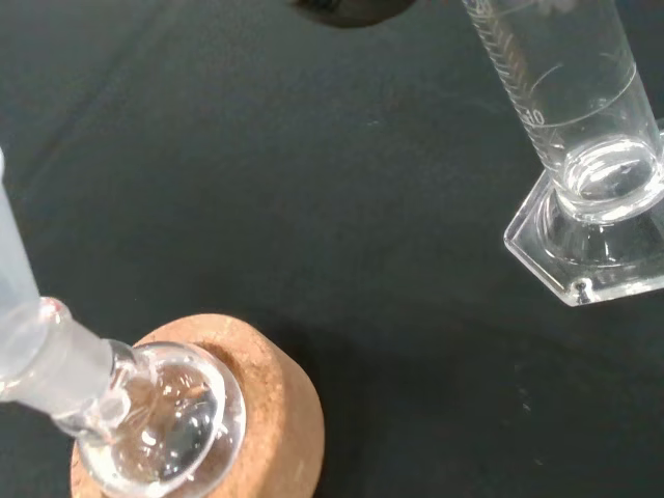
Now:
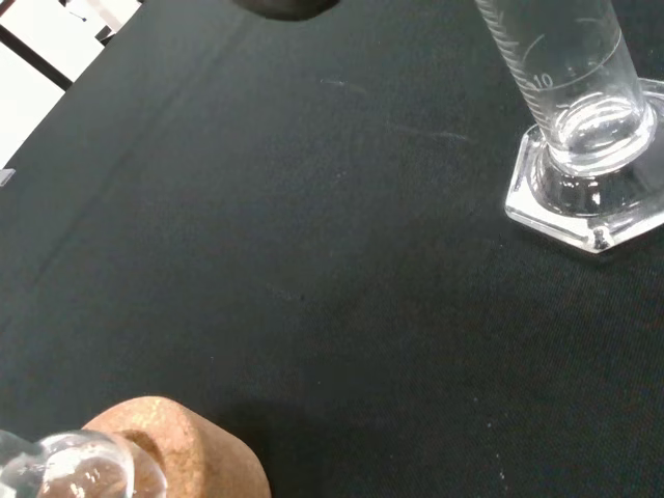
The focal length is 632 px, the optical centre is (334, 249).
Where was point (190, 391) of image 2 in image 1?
[228, 307]
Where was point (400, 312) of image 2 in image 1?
[438, 263]
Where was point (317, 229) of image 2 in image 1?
[352, 173]
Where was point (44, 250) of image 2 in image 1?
[36, 142]
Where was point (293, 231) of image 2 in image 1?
[326, 170]
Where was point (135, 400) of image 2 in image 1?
[203, 316]
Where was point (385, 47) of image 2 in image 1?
out of view
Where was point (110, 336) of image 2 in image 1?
[132, 244]
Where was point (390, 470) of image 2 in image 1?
[430, 394]
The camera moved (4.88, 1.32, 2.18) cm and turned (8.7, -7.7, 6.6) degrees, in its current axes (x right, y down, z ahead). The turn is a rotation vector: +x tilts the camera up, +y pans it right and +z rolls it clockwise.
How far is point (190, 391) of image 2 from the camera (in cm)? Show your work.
Same point in image 1: (228, 307)
Lens distortion: small
Corrected for the turn = (228, 307) rotated by (-8.7, 7.7, -6.6) degrees = (325, 412)
Shift in x = 325 - 190 = 135 px
Pixels from centre = 325 - 334 = -9 px
Depth = (focal length * move right - pixels from centre * move ahead) / shift = (632 * 4.88 - (-9) * 2.18) / 135 = (3084.16 - (-19.62)) / 135 = 3103.78 / 135 = 23.0 cm
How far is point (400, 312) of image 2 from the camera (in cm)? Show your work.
Same point in image 1: (438, 263)
Lens distortion: small
Corrected for the turn = (438, 263) rotated by (-8.7, 7.7, -6.6) degrees = (537, 344)
Shift in x = 537 - 400 = 137 px
Pixels from centre = 537 - 334 = 203 px
Depth = (focal length * move right - pixels from centre * move ahead) / shift = (632 * 4.88 - 203 * 2.18) / 137 = (3084.16 - 442.54) / 137 = 2641.62 / 137 = 19.3 cm
